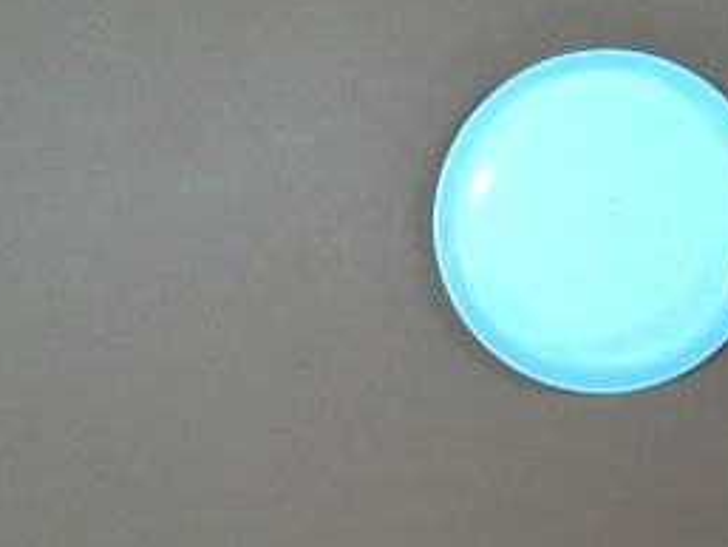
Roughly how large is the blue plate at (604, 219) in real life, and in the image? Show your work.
Real size: about 18.5 cm
Opposite edges: (483, 342), (726, 99)
Apparent size = sqrt((726 - 483)^2 + (342 - 99)^2) = 344 px
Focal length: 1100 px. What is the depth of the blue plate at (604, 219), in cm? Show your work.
Depth = focal length * real size / apparent size = 1100 * 18.5 / 344 = 59.2 cm
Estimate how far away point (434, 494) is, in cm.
64.3
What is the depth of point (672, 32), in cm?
59.9
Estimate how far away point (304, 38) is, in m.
0.612
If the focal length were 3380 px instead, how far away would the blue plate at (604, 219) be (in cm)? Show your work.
Depth = focal length * real size / apparent size = 3380 * 18.5 / 344 = 181.8 cm
